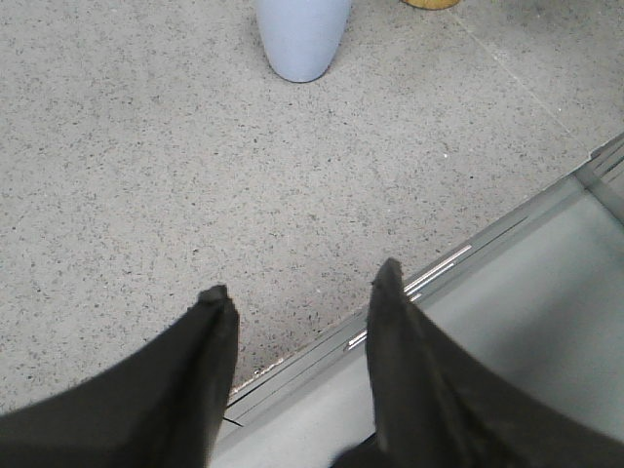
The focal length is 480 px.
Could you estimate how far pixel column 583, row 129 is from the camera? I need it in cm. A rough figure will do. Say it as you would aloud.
forty-one centimetres

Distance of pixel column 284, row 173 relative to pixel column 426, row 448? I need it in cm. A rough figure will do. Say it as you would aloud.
thirty centimetres

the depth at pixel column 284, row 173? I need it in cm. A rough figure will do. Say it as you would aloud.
thirty-eight centimetres

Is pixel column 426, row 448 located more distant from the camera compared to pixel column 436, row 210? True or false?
false

